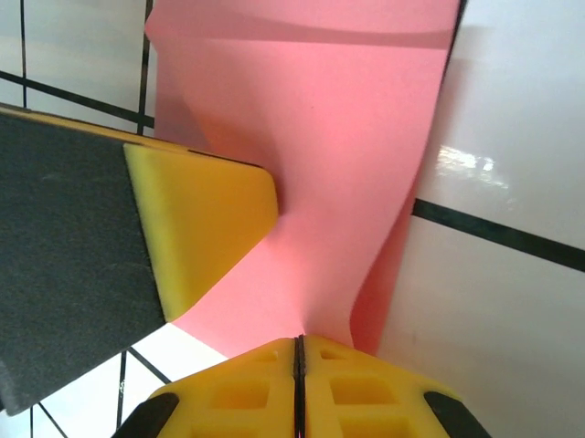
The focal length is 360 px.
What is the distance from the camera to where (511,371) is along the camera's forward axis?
2.95 inches

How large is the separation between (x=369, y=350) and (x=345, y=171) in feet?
0.152

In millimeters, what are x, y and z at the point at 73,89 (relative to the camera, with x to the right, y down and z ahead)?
(-95, -58, 156)

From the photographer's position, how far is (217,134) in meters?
0.109

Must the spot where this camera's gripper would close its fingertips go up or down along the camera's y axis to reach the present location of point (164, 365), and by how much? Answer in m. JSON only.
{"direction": "down", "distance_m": 0.024}

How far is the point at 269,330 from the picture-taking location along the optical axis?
0.358 ft

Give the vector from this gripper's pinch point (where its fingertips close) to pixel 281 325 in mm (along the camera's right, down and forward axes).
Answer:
(-5, -4, 14)

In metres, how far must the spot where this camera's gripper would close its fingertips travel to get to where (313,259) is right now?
0.025

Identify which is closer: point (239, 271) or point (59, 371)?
point (59, 371)

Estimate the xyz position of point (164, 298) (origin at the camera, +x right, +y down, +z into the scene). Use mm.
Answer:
(-24, 14, 68)

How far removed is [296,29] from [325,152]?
1.27 inches

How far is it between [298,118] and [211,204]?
0.111 feet

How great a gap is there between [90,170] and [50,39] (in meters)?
0.145

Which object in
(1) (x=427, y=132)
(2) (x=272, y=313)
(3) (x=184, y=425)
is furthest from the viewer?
(2) (x=272, y=313)

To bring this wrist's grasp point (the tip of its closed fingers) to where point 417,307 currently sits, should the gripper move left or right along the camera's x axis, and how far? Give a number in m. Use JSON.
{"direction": "right", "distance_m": 0.027}

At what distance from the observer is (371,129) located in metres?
0.081

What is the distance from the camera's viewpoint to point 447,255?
0.079 m

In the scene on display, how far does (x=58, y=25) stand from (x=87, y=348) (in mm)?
155

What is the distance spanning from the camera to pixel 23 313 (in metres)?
0.062

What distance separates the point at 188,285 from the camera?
0.070m

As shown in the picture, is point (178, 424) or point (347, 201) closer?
point (178, 424)

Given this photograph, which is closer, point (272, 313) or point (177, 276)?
point (177, 276)

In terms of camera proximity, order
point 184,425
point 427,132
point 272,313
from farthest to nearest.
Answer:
point 272,313 → point 427,132 → point 184,425

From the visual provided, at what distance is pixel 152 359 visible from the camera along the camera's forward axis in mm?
151

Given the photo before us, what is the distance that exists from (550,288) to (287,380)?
0.053m

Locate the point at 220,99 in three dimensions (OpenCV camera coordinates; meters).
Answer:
(-0.021, -0.036, 0.106)

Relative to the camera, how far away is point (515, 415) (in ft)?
0.248
